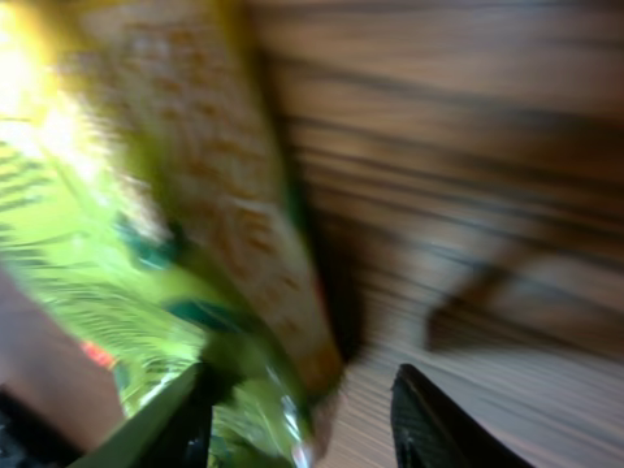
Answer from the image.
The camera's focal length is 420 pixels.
true distance the spot at 11,230 to the spot at 310,129 ... 7 cm
true distance the spot at 108,297 to the spot at 27,51 ... 5 cm
distance from camera to the spot at 142,317 ... 9 cm
the spot at 11,230 depth estimate ... 10 cm
range to the spot at 121,285 ... 9 cm
